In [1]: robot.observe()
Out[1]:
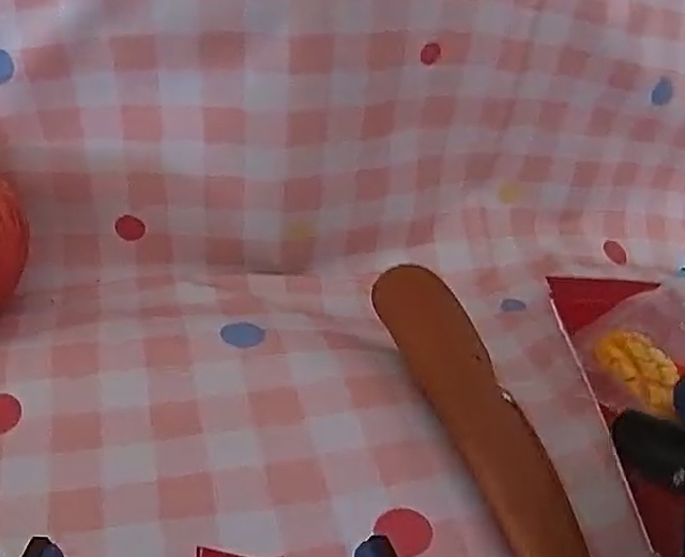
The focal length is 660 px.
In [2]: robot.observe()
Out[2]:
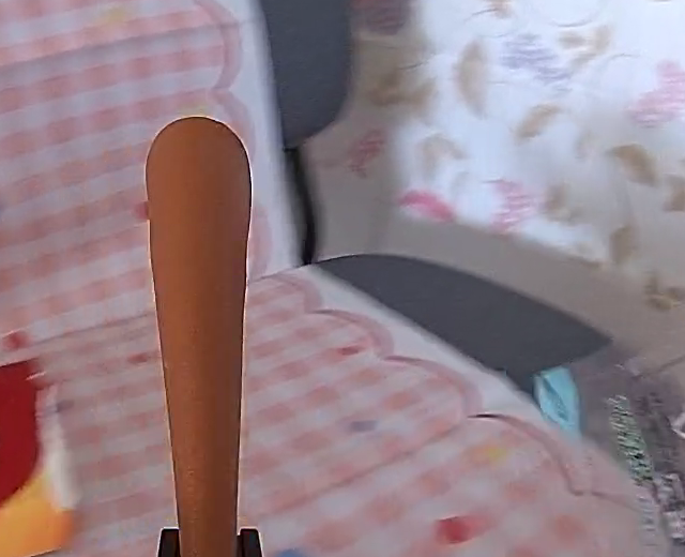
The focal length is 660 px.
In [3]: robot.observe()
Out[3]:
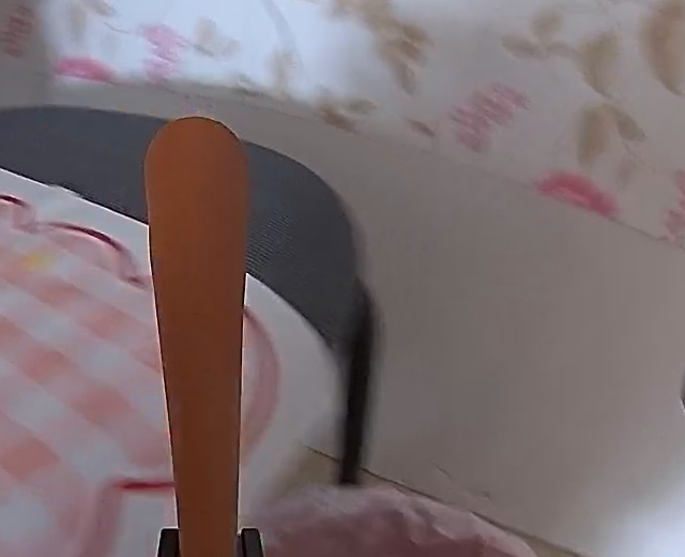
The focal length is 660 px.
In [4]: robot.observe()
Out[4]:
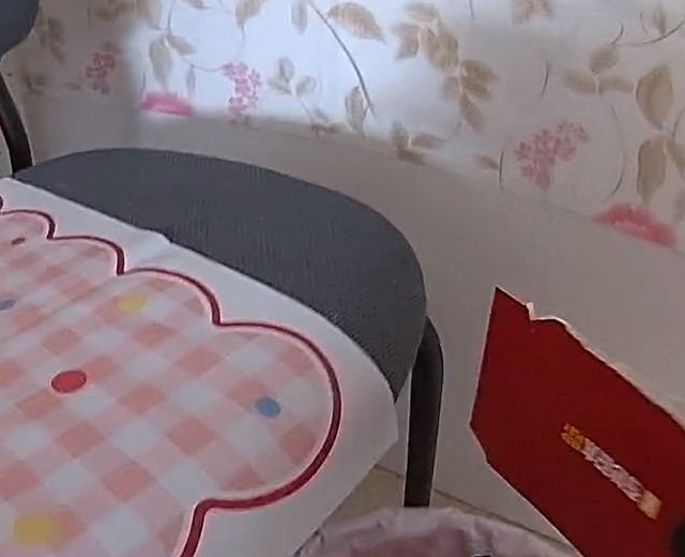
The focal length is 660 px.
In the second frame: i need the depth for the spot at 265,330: 41.5 cm
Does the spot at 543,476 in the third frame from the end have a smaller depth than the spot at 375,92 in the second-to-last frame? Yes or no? Yes
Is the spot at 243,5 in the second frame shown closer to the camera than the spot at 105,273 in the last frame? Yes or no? No
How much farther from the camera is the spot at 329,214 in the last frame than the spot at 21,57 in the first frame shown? 17.5 cm
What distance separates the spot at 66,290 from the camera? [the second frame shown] 41.3 cm
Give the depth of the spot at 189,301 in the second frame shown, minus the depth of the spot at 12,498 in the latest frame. -12.6 cm
